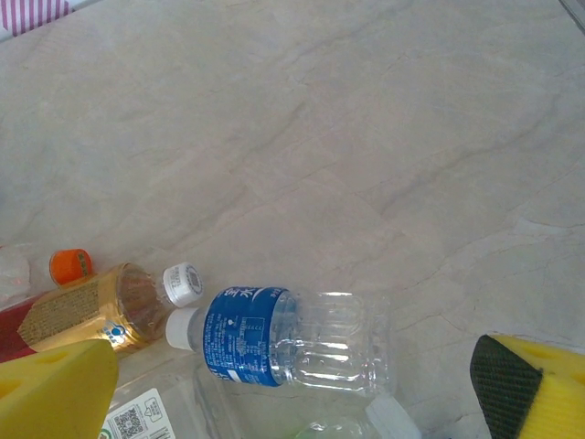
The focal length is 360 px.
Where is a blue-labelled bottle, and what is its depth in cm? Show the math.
Position in the image: (272, 337)
Edge pixels: (278, 385), (286, 289)
Size in pixels = √((286 - 278)² + (385 - 289)²) = 96 px
Physical size ≈ 6.0 cm
Distance = focal length × physical size / size in pixels = 360 × 6.0 / 96 = 22.5 cm
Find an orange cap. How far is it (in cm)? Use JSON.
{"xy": [69, 265], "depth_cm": 29.8}
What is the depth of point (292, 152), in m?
0.32
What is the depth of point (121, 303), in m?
0.24
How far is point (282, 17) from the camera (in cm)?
36.9
